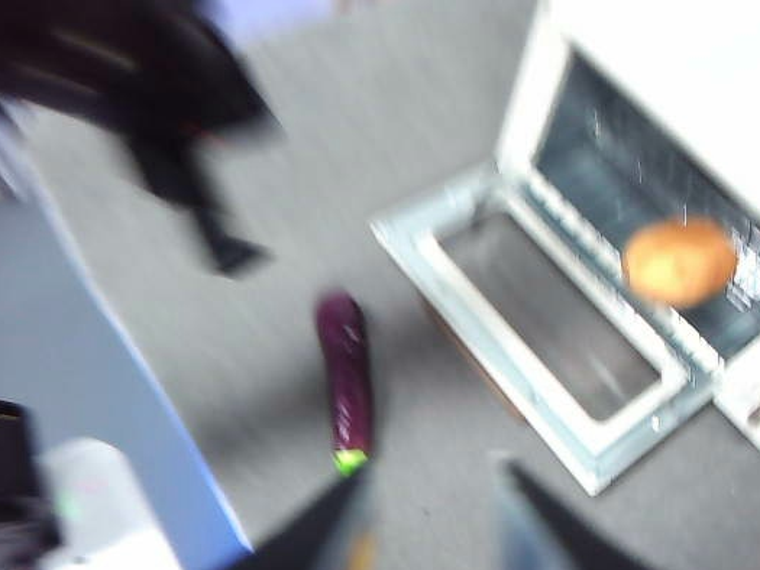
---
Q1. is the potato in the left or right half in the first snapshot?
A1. Right.

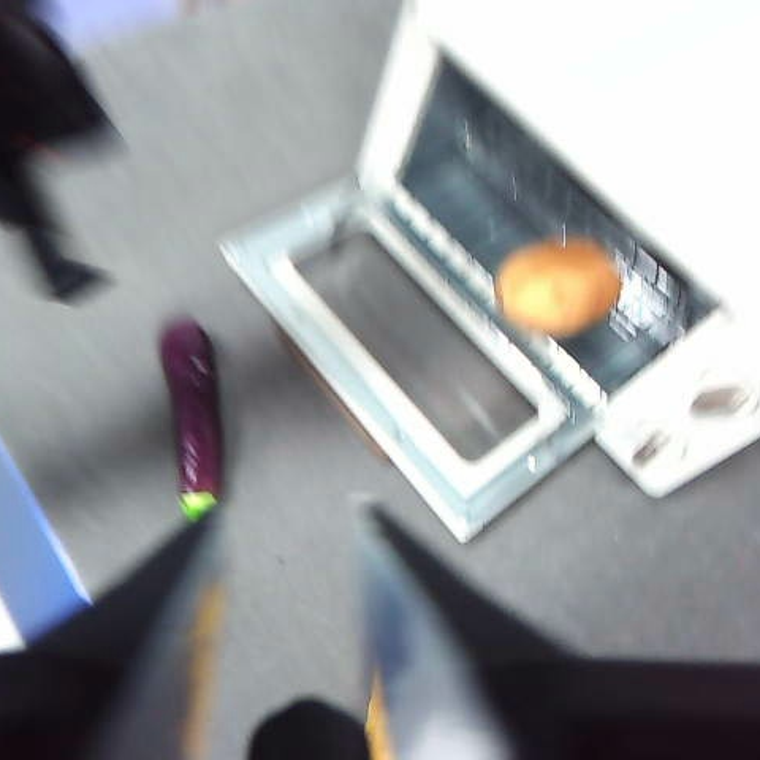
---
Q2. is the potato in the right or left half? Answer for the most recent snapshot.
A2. Right.

